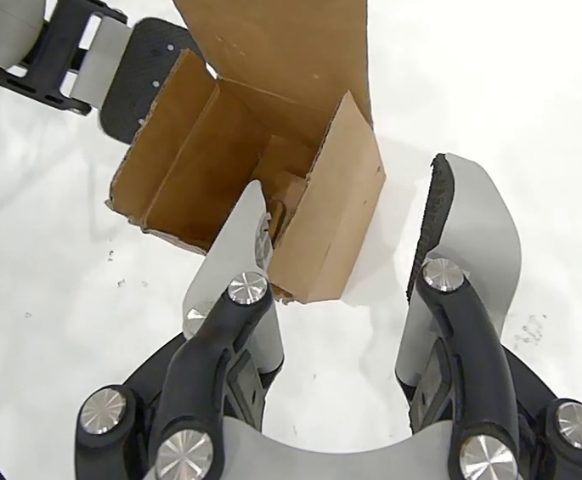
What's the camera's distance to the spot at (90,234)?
About 30.5 cm.
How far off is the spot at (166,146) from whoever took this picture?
Its depth is about 18.5 cm.
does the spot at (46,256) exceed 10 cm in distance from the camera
Yes.
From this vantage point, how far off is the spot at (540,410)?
Around 6.7 cm.
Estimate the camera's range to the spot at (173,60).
The depth is 18.1 cm.
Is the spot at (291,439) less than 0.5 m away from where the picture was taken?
Yes.
